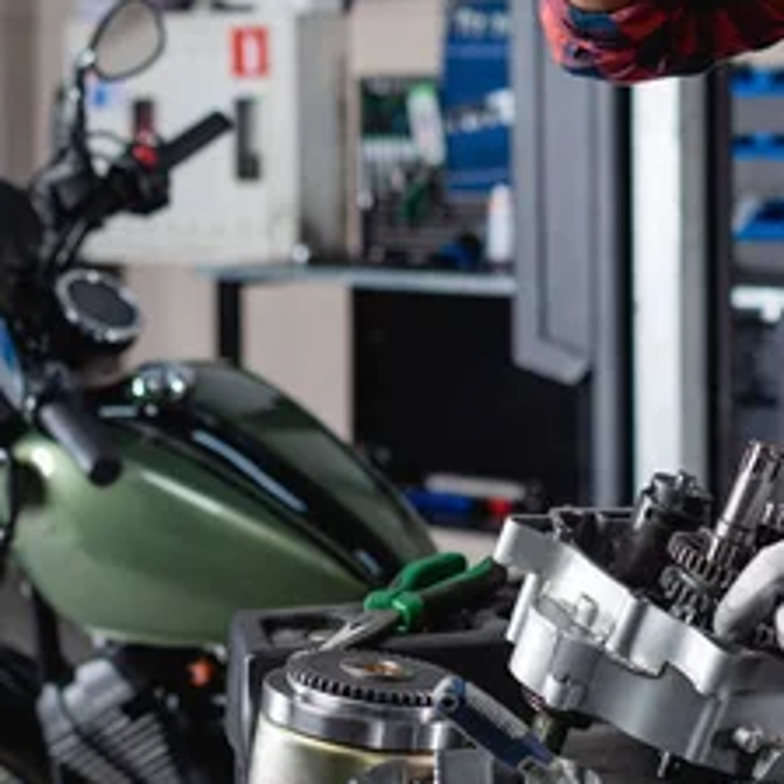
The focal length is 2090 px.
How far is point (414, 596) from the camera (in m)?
1.100
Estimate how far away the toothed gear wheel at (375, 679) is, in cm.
90.5
